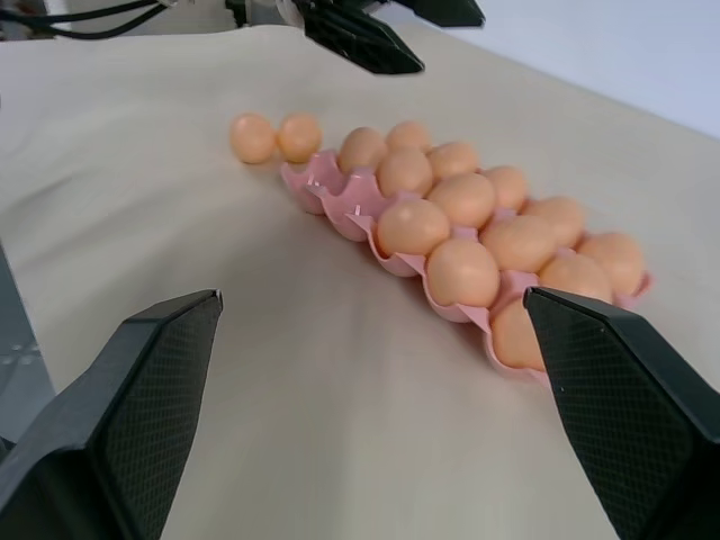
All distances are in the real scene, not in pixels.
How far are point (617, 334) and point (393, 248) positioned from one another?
20.2 centimetres

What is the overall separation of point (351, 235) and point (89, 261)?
0.17 meters

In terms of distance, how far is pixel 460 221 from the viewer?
0.945 feet

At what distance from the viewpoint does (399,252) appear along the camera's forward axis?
26.3 centimetres

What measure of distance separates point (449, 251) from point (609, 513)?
0.18m

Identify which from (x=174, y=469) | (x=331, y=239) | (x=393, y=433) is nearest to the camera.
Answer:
(x=174, y=469)

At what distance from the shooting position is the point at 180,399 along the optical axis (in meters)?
0.08

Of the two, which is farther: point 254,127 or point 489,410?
point 254,127

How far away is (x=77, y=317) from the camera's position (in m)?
0.24

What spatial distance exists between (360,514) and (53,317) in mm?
193

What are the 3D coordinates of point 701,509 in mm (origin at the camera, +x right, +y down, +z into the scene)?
(45, 31, 57)

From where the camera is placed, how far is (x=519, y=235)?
0.27 m

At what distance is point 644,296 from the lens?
301 millimetres

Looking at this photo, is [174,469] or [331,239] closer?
[174,469]

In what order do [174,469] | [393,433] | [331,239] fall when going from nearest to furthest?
[174,469] → [393,433] → [331,239]

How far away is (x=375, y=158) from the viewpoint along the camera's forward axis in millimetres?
341

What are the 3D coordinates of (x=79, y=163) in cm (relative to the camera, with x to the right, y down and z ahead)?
(-22.4, -8.7, 36.1)

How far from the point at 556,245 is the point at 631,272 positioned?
0.154 ft

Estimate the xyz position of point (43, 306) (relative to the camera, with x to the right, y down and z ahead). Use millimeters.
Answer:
(-173, 21, 246)

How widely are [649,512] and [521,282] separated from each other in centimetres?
20.0

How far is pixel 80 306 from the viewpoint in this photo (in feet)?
0.82

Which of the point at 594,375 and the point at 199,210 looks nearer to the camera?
the point at 594,375

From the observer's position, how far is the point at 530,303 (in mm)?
100
